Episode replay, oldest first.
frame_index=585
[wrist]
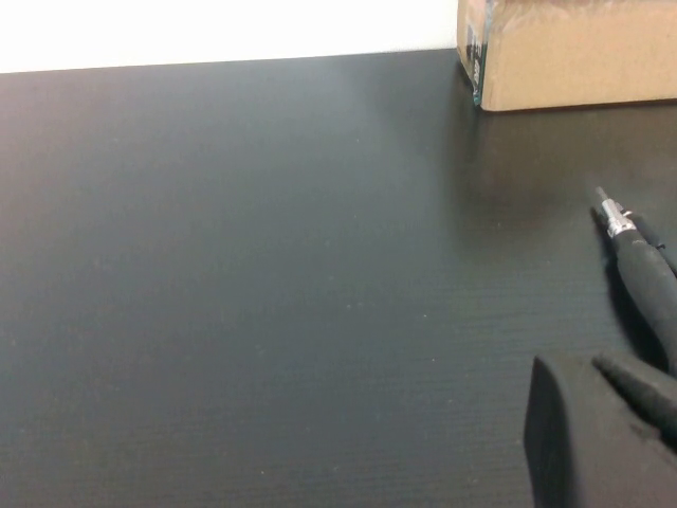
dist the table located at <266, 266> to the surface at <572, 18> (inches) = 10.5
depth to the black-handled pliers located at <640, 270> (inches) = 12.7
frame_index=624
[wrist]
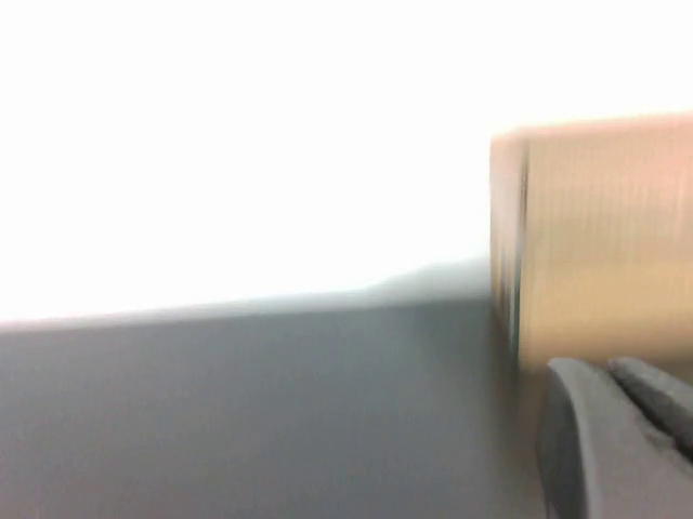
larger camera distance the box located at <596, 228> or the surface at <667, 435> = box located at <596, 228>
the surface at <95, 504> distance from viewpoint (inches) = 16.7
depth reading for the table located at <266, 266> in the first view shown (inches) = 14.5
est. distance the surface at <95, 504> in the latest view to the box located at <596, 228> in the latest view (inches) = 15.2
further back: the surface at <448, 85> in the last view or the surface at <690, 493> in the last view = surface at <448, 85> in the last view
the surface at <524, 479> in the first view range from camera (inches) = 10.3
